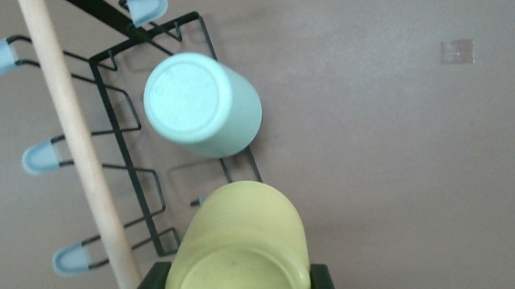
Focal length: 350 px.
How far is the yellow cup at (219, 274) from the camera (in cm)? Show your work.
Real span: about 5.2 cm
Edge pixels: (168, 274), (308, 274)
Span in pixels = 308 - 168 = 140 px
Distance from the camera = focal length * real span / span in pixels = 350 * 5.2 / 140 = 13.0 cm
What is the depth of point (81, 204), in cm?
39.3
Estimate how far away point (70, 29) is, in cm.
38.7
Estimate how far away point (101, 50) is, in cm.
38.3
